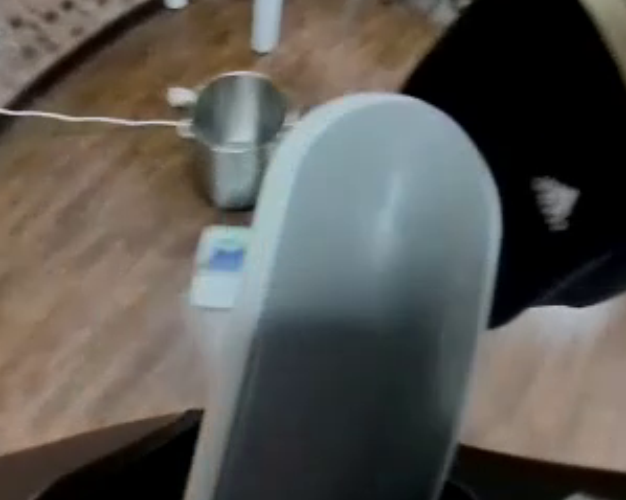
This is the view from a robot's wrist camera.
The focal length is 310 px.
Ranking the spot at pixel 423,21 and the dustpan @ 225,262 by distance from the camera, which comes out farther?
spot at pixel 423,21

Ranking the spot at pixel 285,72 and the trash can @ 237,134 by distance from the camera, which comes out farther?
spot at pixel 285,72

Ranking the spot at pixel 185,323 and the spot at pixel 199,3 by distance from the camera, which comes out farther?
spot at pixel 199,3

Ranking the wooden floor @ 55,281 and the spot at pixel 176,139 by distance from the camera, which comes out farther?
spot at pixel 176,139

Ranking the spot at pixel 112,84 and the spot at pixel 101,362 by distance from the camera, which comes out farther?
spot at pixel 112,84

